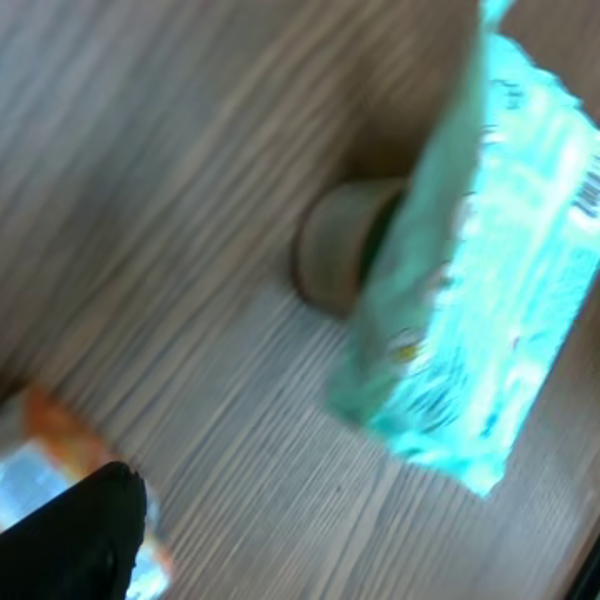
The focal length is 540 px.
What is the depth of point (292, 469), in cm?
25.6
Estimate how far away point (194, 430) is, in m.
0.23
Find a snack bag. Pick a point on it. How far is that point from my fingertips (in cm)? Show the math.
Where the fingertips would meet: pixel (355, 493), depth ~ 9.5 cm
Snack bag: pixel (495, 247), depth ~ 14.8 cm
Ahead = object depth - fingertip depth = 14.8 - 9.5 = 5.3 cm
Right of the fingertips ~ 3.8 cm
Down from the fingertips ~ -4.8 cm
Straight-line distance = sqrt(ahead**2 + right**2 + down**2) = sqrt(5.3**2 + 3.8**2 + (-4.8)**2) = 8.1 cm
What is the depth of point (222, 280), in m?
0.23
